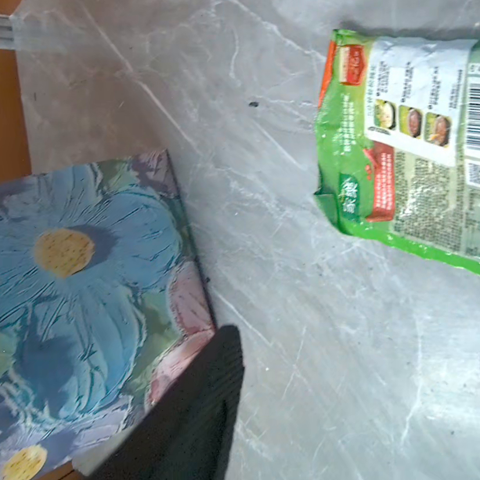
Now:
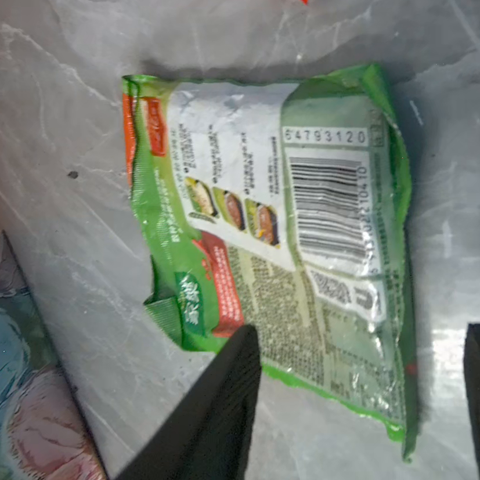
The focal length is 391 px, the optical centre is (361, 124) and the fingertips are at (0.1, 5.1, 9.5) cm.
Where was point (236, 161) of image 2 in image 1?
[425, 86]
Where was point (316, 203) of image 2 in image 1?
out of view
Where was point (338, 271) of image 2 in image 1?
out of view
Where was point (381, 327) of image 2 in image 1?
out of view
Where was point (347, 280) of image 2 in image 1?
out of view
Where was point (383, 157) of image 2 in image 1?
out of view
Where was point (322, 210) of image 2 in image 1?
out of view
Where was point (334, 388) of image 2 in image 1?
[468, 252]
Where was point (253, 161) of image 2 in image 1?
[440, 86]
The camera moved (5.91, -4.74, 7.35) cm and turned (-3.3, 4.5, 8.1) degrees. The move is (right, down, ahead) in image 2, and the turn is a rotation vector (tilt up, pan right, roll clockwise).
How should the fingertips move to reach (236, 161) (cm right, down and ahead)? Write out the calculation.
Match in image 1: (425, 86)
Lens distortion: small
Without the rotation = (425, 86) rotated by (3.3, -4.5, -8.1) degrees = (387, 57)
Parallax in x = 387 − 236 = 151 px
Pixels from centre = 387 − 361 = 26 px
Depth = (focal length × move right − pixels from centre × move ahead) / parallax = (391 × 5.91 − 26 × 7.35) / 151 = (2310.81 − 191.1) / 151 = 2119.71 / 151 = 14.0 cm
Right of the camera = (x − centre x) × depth / focal length = (236 − 361) × 14.0 / 391 = -4.5 cm
Down from the camera = (y − centre y) × depth / focal length = (161 − 124) × 14.0 / 391 = 1.3 cm
From the fingertips = (right, down, depth) − fingertips = (-4.5, 1.3, 14.0) − (0.1, 5.1, 9.5) = (-4.6, -3.8, 4.5) cm
Between the fingers? no
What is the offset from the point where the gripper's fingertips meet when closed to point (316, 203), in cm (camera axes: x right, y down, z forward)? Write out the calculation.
Match in image 1: out of view, so can't triangulate
Estimated depth ≈ 12.8 cm
Right of the camera ≈ -1.5 cm
Down from the camera ≈ 2.4 cm
From the fingertips = (right, down, depth) − fingertips = (-1.5, 2.4, 12.8) − (0.1, 5.1, 9.5) = (-1.6, -2.7, 3.3) cm
Between the fingers? no
